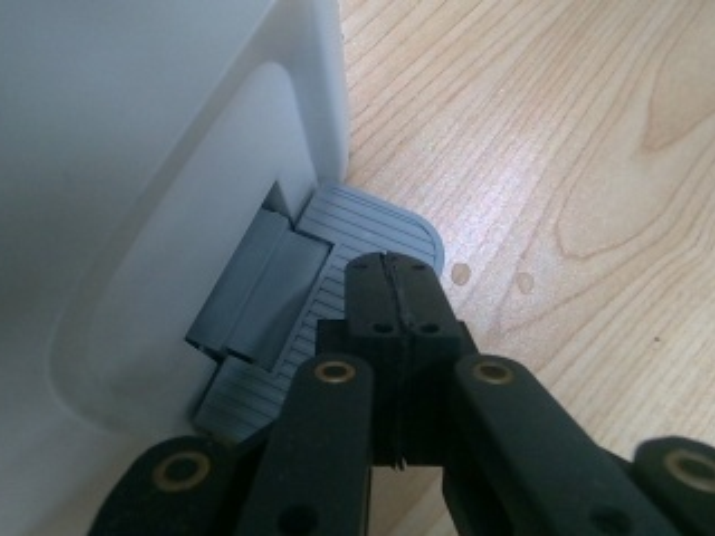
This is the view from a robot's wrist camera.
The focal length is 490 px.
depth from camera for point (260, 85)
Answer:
0.078 m.
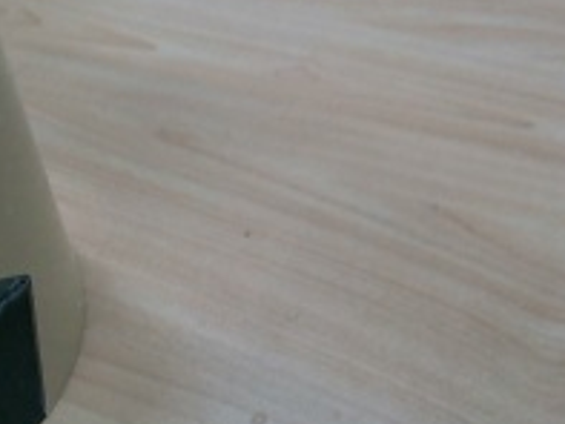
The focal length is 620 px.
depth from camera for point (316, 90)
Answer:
0.280 m.
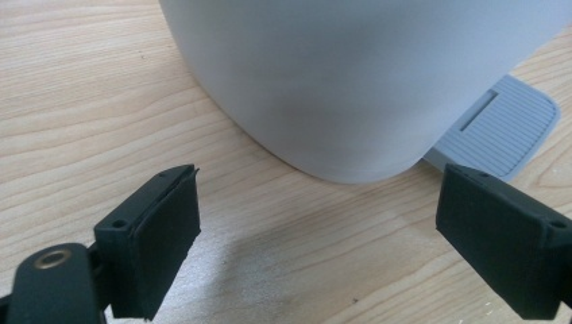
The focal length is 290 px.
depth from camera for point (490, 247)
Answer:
0.076 m.
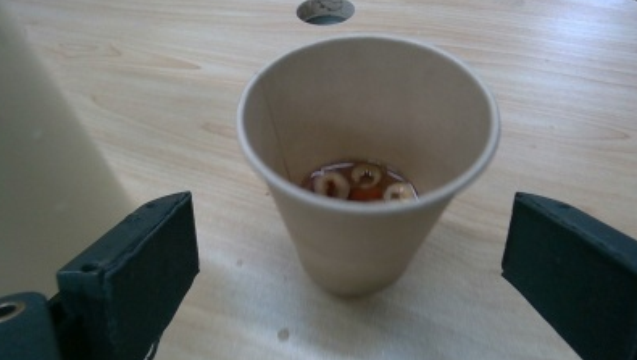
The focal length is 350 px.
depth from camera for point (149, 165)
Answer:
0.200 m.
